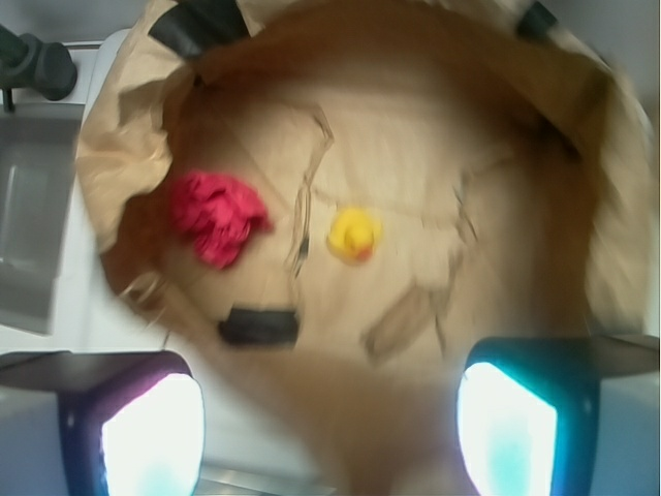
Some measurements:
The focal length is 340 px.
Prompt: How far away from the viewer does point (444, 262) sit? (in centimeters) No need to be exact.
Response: 22 centimeters, roughly.

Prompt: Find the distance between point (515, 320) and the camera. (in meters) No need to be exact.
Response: 0.21 meters from the camera.

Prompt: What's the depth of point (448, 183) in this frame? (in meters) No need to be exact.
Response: 0.22 meters or so.

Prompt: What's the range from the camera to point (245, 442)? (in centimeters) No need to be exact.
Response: Roughly 22 centimeters from the viewpoint.

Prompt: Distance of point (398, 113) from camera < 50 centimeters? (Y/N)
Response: Y.

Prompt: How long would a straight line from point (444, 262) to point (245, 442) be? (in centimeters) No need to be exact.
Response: Straight line: 17 centimeters.

